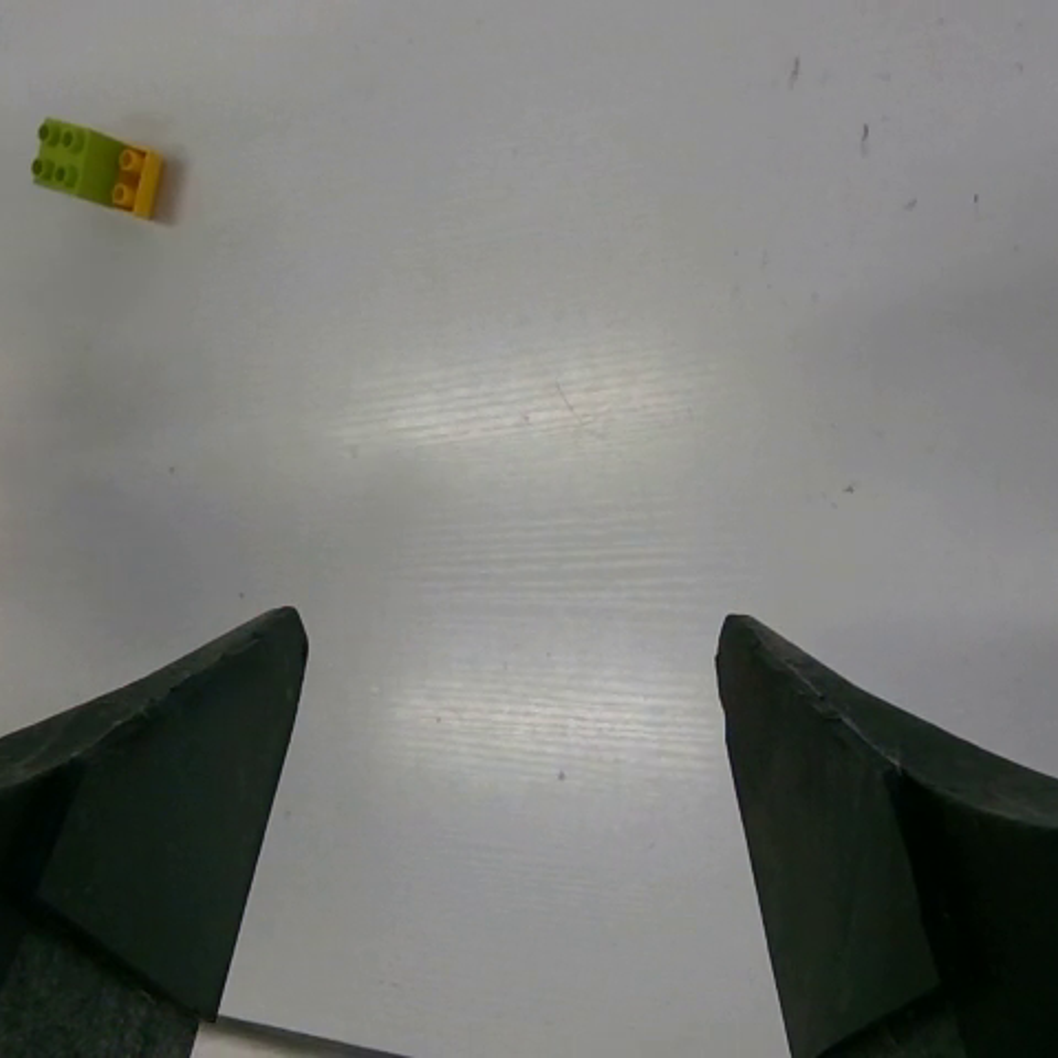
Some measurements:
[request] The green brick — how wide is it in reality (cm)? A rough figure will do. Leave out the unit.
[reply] 4
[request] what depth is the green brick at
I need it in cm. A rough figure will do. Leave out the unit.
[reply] 40
